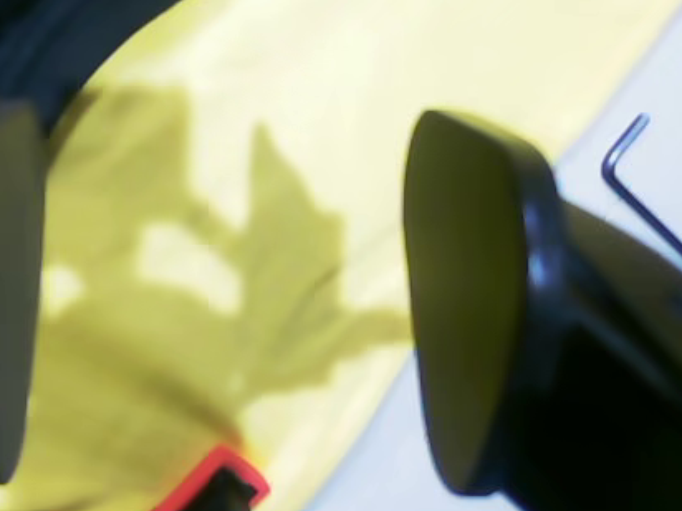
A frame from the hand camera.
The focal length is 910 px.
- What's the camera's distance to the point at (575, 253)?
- ~8.7 centimetres.
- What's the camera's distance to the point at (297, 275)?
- ~31.4 centimetres.
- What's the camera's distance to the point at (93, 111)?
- ~25.8 centimetres.
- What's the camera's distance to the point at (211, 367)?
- ~31.6 centimetres.
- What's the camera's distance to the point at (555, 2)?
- ~31.1 centimetres.
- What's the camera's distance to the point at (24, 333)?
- ~10.3 centimetres.
